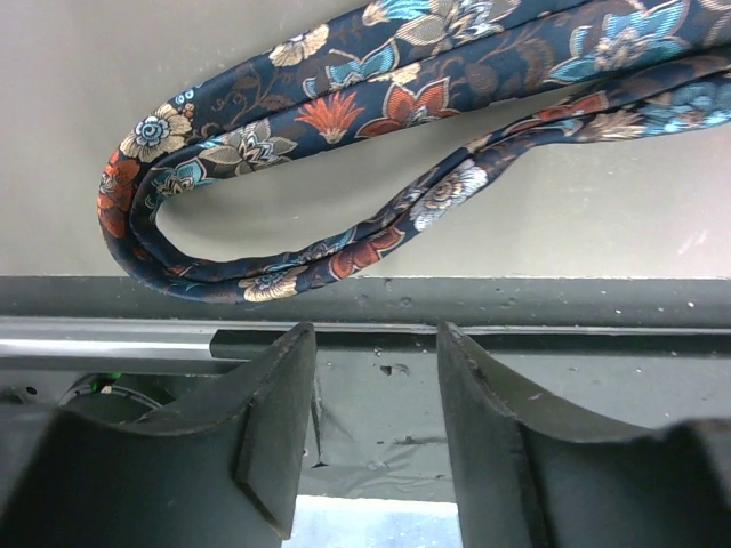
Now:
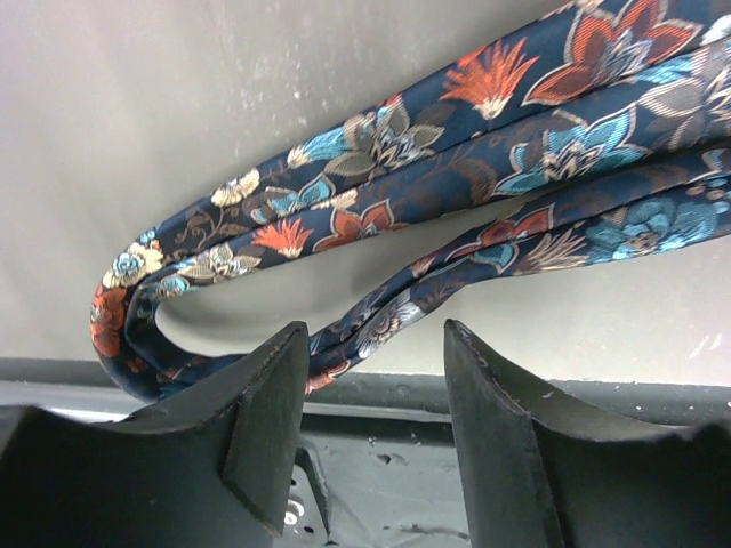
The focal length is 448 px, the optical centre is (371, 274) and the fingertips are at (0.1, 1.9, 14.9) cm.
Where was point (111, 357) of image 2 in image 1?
[117, 239]
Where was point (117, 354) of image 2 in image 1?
[122, 237]
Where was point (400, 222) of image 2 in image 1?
[452, 107]
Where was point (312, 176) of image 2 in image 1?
[381, 40]
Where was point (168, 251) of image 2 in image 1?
[198, 124]
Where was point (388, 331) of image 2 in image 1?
[450, 198]
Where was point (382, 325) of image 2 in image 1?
[443, 193]
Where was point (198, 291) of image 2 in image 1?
[212, 184]
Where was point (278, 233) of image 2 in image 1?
[327, 109]
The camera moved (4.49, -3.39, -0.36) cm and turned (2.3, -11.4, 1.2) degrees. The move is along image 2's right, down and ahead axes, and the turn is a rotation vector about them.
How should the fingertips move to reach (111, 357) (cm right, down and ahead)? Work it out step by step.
In image 1: (117, 239)
Lens distortion: small
Corrected for the turn = (117, 239) rotated by (-2.3, 11.4, -1.2) degrees = (224, 263)
Parallax in x = 224 - 111 = 113 px
Pixels from centre = 224 - 371 = -147 px
Depth = (focal length · move right - pixels from centre · move ahead) / parallax = (448 · 4.49 - (-147) · (-0.36)) / 113 = (2011.52 - 52.92) / 113 = 1958.6 / 113 = 17.3 cm
Right of the camera ≈ -10.2 cm
Down from the camera ≈ 3.3 cm
From the fingertips = (right, down, depth) - fingertips = (-10.2, 3.3, 17.3) - (0.1, 1.9, 14.9) = (-10.3, 1.4, 2.4) cm
Between the fingers? no
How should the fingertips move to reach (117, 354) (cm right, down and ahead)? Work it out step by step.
In image 1: (122, 237)
Lens distortion: small
Corrected for the turn = (122, 237) rotated by (-2.3, 11.4, -1.2) degrees = (228, 261)
Parallax in x = 228 - 117 = 111 px
Pixels from centre = 228 - 371 = -143 px
Depth = (focal length · move right - pixels from centre · move ahead) / parallax = (448 · 4.49 - (-143) · (-0.36)) / 111 = (2011.52 - 51.48) / 111 = 1960.04 / 111 = 17.7 cm
Right of the camera ≈ -10.2 cm
Down from the camera ≈ 3.2 cm
From the fingertips = (right, down, depth) - fingertips = (-10.2, 3.2, 17.7) - (0.1, 1.9, 14.9) = (-10.3, 1.3, 2.8) cm
Between the fingers? no
